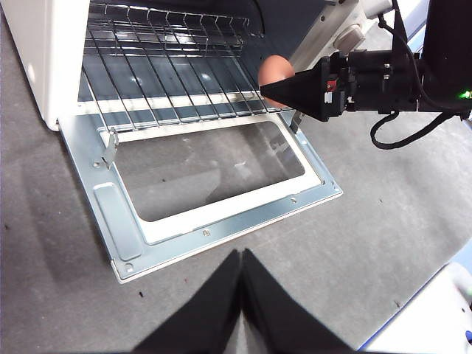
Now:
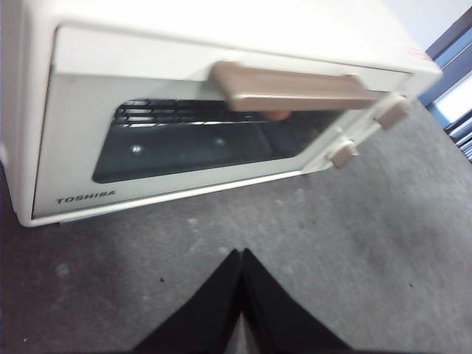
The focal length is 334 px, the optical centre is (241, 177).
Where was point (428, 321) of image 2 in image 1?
[395, 227]
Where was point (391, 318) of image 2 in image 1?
[360, 221]
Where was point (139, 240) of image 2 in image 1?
[142, 151]
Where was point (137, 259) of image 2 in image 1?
[142, 165]
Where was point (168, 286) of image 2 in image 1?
[168, 185]
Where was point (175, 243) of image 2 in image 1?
[172, 155]
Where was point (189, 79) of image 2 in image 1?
out of view
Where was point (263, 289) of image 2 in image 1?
on the gripper
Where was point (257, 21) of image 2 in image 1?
out of view
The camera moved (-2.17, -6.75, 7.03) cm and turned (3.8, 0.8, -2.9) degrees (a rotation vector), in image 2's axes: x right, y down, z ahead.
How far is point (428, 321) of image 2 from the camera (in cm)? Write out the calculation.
In image 1: (395, 227)
Lens distortion: small
With the camera's turn undone = (395, 227) rotated by (-3.8, -0.8, 2.9) degrees = (388, 257)
Parallax in y = 257 - 321 = -64 px
Pixels from centre = 257 - 177 = 80 px
Depth = (focal length * move down - pixels from centre * move ahead) / parallax = (334 * (-6.75) - 80 * 7.03) / (-64) = (-2254.5 - 562.4) / (-64) = -2816.9 / (-64) = 44.0 cm
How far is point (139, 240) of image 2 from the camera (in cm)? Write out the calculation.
In image 1: (142, 151)
Lens distortion: small
With the camera's turn undone = (142, 151) rotated by (-3.8, -0.8, 2.9) degrees = (138, 168)
Parallax in y = 168 - 240 = -72 px
Pixels from centre = 168 - 177 = -9 px
Depth = (focal length * move down - pixels from centre * move ahead) / parallax = (334 * (-6.75) - (-9) * 7.03) / (-72) = (-2254.5 - (-63.27)) / (-72) = -2191.23 / (-72) = 30.4 cm
